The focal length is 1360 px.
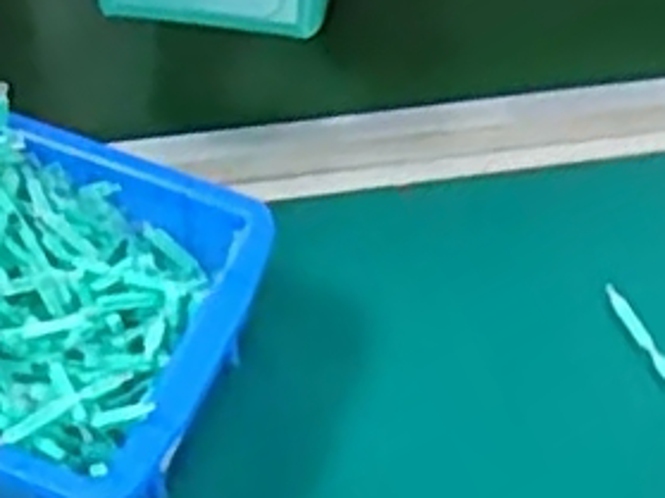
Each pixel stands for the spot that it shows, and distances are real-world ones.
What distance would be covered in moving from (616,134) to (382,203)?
0.086 m

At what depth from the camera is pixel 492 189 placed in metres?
0.443

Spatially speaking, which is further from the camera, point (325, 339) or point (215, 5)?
point (215, 5)

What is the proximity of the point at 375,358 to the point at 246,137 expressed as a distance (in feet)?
0.320

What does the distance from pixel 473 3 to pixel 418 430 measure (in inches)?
7.29

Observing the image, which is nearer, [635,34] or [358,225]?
[358,225]

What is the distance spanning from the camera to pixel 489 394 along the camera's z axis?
0.399 meters

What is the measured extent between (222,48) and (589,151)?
13.4 centimetres

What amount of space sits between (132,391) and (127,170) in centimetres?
6.4

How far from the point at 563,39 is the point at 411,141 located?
80mm

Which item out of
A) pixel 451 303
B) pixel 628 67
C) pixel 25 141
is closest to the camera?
pixel 25 141

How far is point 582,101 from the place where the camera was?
470 mm

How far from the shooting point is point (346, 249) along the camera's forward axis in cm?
42.8

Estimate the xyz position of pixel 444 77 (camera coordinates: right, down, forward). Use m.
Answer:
(0.040, -0.061, 0.482)

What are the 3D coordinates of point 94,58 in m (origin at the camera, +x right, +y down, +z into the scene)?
(-0.082, -0.066, 0.475)

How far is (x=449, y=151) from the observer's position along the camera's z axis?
0.453 meters

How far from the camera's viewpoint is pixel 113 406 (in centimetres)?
34.9

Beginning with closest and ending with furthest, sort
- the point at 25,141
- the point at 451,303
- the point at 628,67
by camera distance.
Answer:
the point at 25,141
the point at 451,303
the point at 628,67

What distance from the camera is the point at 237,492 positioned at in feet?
1.262

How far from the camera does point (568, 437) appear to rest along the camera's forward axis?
0.390m

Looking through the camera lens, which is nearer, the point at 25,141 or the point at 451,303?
the point at 25,141

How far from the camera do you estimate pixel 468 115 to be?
0.466 m

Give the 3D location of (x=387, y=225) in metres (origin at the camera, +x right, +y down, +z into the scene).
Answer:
(0.018, -0.008, 0.435)
